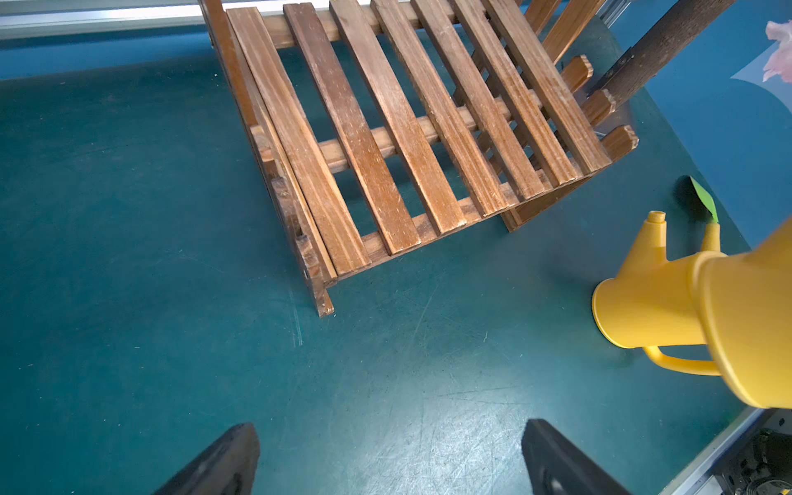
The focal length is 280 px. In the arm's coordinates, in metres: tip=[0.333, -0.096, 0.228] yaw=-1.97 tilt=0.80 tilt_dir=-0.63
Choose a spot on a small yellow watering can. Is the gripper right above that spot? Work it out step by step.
Small yellow watering can: at (716, 300)
Where the gripper would land: (347, 375)
Gap right in the image ≈ 0.364 m
Gap up in the image ≈ 0.069 m
Image right, in the arm's axes = (cos(yaw), sin(yaw)) = (cos(-1.97), sin(-1.97)) = (-0.389, -0.921)
Image up, in the arm's axes = (-sin(yaw), cos(yaw)) = (0.921, -0.389)
Move = gap right × image right + gap up × image up = 0.364 × (-0.389, -0.921) + 0.069 × (0.921, -0.389) = (-0.078, -0.362) m
Goal = tip + move = (0.333, -0.096) + (-0.078, -0.362) = (0.255, -0.458) m
Distance to move = √((-0.078)² + (-0.362)²) = 0.370 m
Lined up (within 0.02 m)? 0.370 ≥ 0.02, so no
